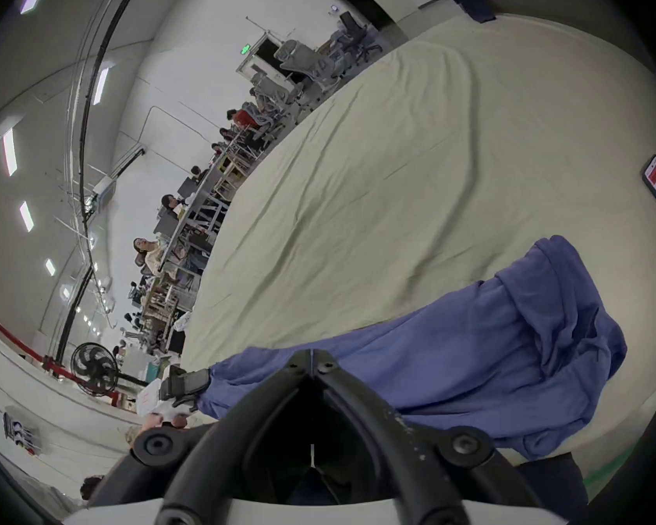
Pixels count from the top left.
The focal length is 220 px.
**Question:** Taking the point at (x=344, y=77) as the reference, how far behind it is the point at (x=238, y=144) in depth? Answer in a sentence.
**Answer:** It's 2.09 metres deeper.

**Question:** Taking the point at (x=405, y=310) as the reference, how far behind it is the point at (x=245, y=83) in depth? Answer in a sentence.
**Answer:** It's 4.61 metres deeper.

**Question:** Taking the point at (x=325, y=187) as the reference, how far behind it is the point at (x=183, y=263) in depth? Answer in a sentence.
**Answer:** It's 1.63 metres deeper.

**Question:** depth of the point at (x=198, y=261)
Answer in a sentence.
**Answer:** The point at (x=198, y=261) sits about 2.30 metres away.

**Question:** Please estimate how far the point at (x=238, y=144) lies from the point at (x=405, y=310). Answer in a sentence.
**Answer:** It's about 5.47 metres.

